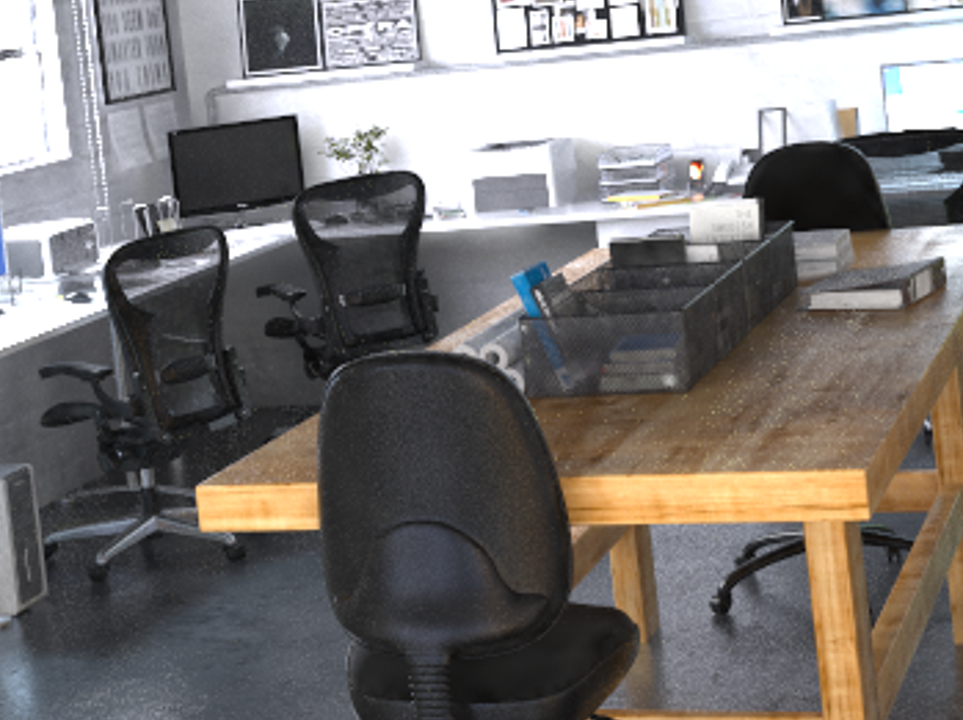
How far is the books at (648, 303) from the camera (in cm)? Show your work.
Opposite edges: (585, 298), (698, 296)
Real span ≈ 22.9 cm
Apparent span = √((698 − 585)² + (298 − 296)²) = 113 px
Focal length ≈ 2450 px
Distance = focal length × real span ÷ apparent span = 2450 × 22.9 ÷ 113 = 496.5 cm
